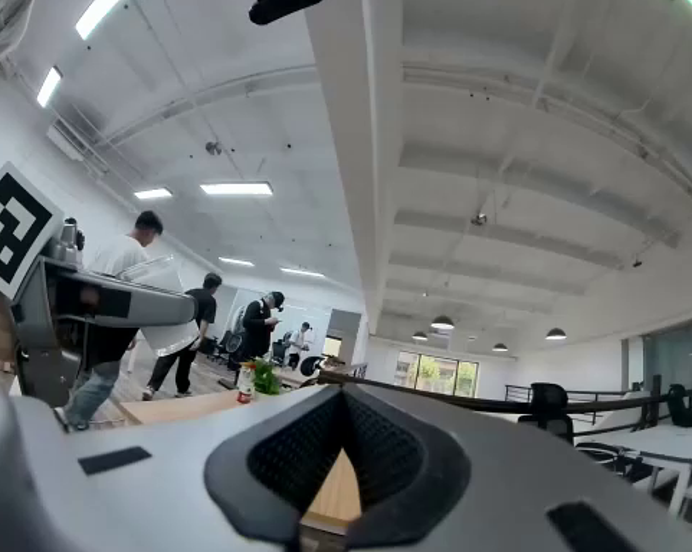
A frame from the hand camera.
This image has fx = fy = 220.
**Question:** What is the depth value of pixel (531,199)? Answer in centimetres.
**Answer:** 265cm or so.

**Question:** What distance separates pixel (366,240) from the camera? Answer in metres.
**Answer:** The depth is 1.97m.

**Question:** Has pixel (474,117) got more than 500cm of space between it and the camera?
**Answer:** No.

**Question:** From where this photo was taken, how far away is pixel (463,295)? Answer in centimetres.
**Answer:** I'd estimate 606cm.

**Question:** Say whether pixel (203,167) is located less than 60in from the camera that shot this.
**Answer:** No.

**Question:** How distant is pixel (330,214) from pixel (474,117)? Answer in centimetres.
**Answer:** That's roughly 303cm.

